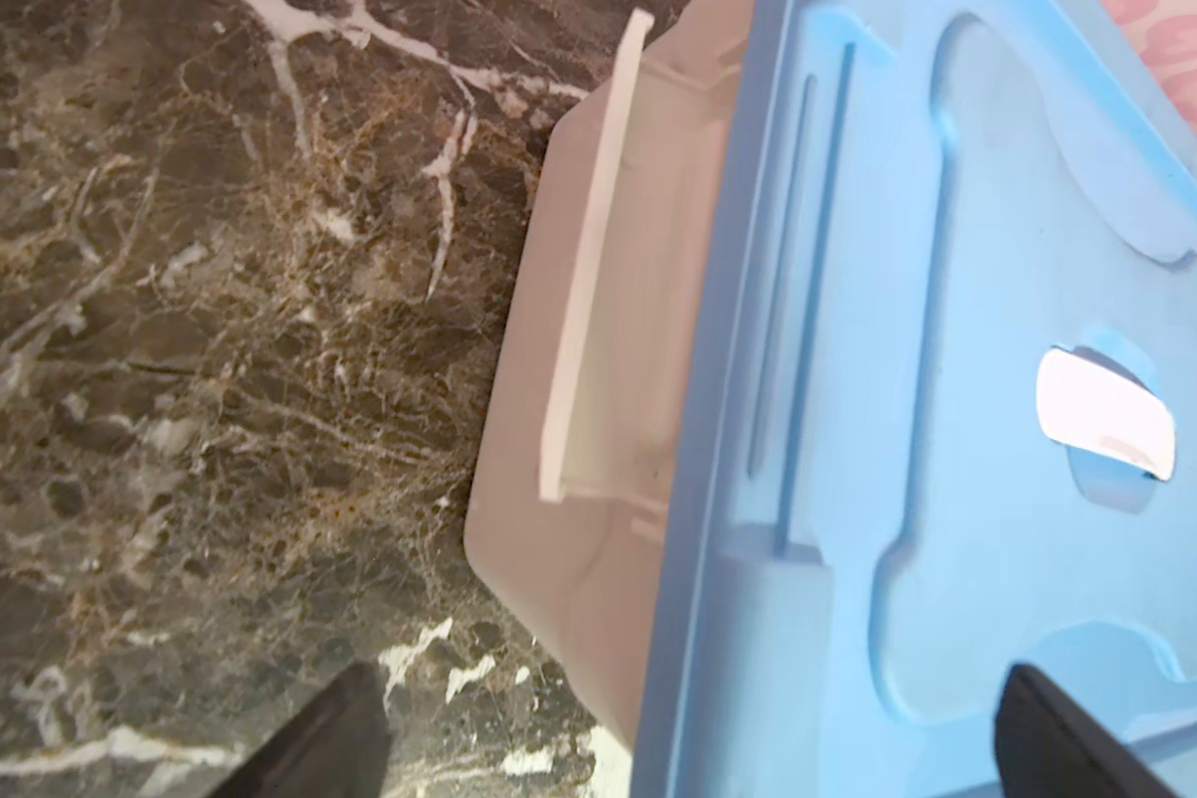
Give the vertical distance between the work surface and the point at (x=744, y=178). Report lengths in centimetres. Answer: 17.1 cm.
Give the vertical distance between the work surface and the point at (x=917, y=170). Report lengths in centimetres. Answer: 17.8 cm.
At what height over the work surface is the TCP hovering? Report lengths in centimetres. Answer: 18.9 cm.
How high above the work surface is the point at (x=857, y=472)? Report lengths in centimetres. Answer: 17.9 cm.
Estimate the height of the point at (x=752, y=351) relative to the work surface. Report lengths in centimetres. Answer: 17.6 cm.
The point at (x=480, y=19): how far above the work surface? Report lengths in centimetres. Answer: 0.0 cm.
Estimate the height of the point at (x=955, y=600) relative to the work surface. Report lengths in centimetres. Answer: 18.0 cm.
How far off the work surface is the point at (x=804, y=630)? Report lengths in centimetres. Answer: 18.3 cm.
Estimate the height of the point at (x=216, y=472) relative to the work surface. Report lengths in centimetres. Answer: 0.0 cm.
